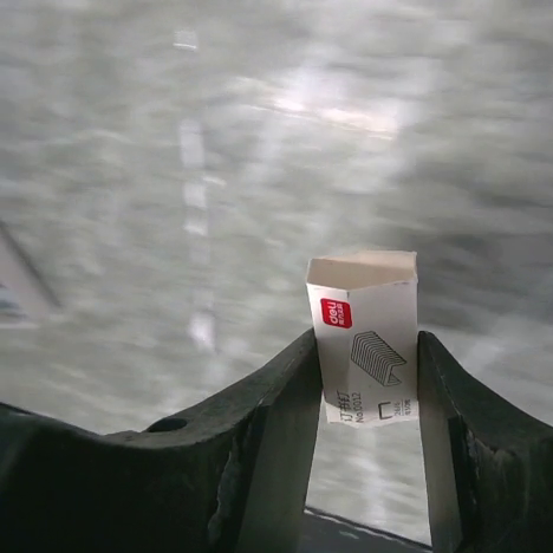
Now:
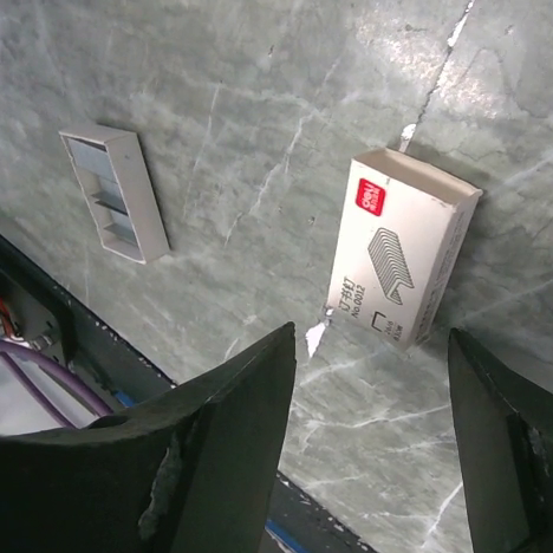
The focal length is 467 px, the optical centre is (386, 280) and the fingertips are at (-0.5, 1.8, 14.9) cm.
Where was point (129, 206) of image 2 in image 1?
[6, 279]
